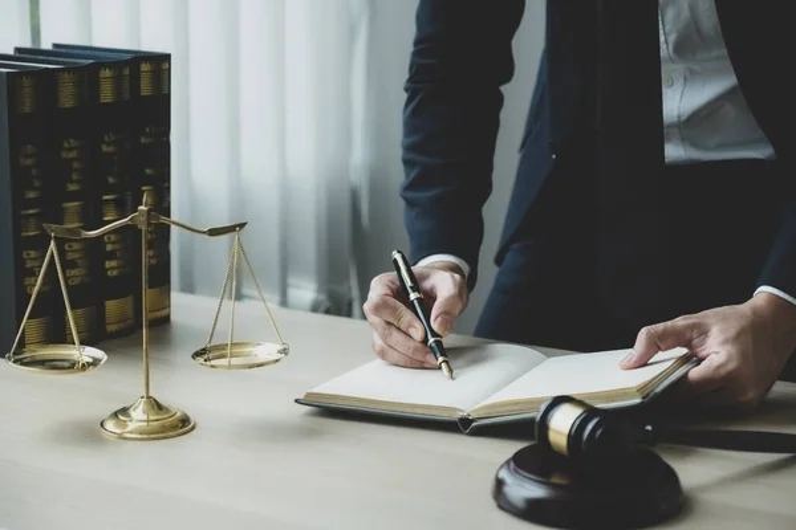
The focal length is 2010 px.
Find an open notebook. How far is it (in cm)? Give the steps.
Position in the image: (495, 383)
Endpoints: (300, 399), (694, 363)
Size in pixels = sqrt((694 - 300)^2 + (399 - 363)^2) = 396 px
Real size: about 30.3 cm
Depth = focal length * real size / size in pixels = 2010 * 30.3 / 396 = 153.8 cm
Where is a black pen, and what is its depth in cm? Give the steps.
Position in the image: (421, 310)
Endpoints: (394, 251), (450, 378)
Size in pixels = sqrt((450 - 394)^2 + (378 - 251)^2) = 139 px
Real size: about 11.6 cm
Depth = focal length * real size / size in pixels = 2010 * 11.6 / 139 = 167.7 cm
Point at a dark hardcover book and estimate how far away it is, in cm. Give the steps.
Position in the image: (108, 182)
Endpoints: (94, 57), (126, 333)
Size in pixels = sqrt((126 - 94)^2 + (333 - 57)^2) = 278 px
Real size: about 23.9 cm
Depth = focal length * real size / size in pixels = 2010 * 23.9 / 278 = 172.8 cm
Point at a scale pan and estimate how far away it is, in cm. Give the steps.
Position in the image: (240, 355)
Endpoints: (191, 357), (287, 353)
Size in pixels = sqrt((287 - 191)^2 + (357 - 353)^2) = 96 px
Real size: about 7.5 cm
Depth = focal length * real size / size in pixels = 2010 * 7.5 / 96 = 157.0 cm
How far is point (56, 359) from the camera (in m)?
1.551
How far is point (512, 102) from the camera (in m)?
2.371
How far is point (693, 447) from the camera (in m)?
1.492
